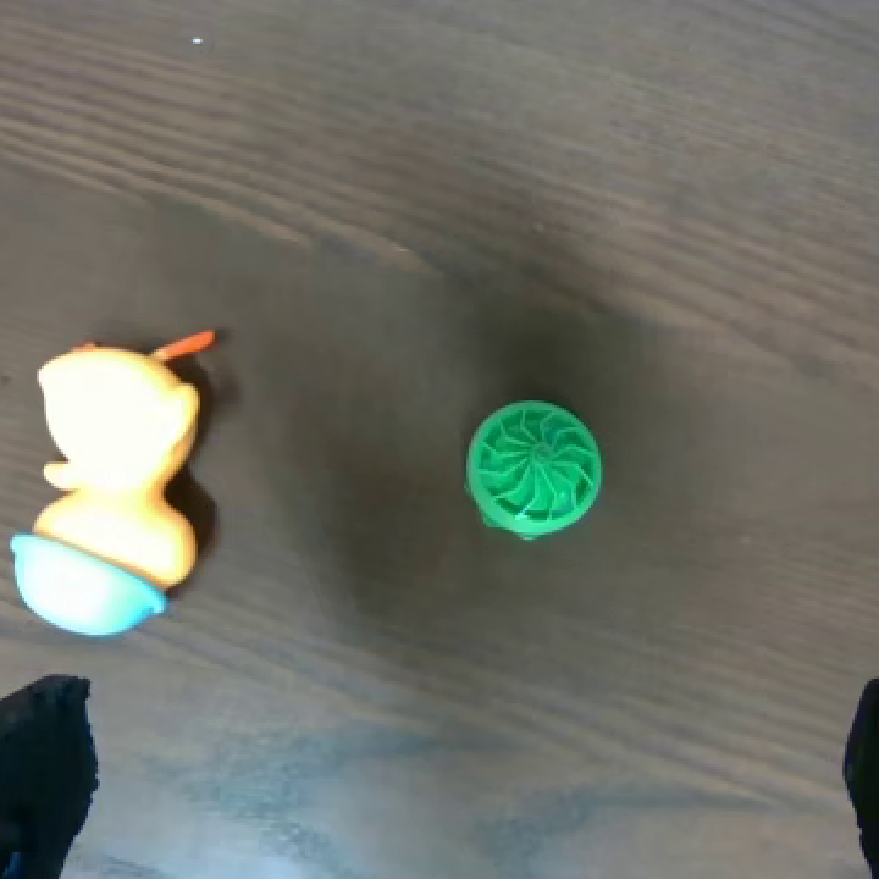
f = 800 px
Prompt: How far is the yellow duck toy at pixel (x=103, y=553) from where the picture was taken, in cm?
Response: 26.1 centimetres

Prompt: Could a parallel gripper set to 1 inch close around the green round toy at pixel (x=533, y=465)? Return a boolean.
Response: False

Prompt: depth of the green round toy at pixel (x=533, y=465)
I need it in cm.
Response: 29.9 centimetres

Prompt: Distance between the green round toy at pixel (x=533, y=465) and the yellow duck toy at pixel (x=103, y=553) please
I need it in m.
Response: 0.153 metres

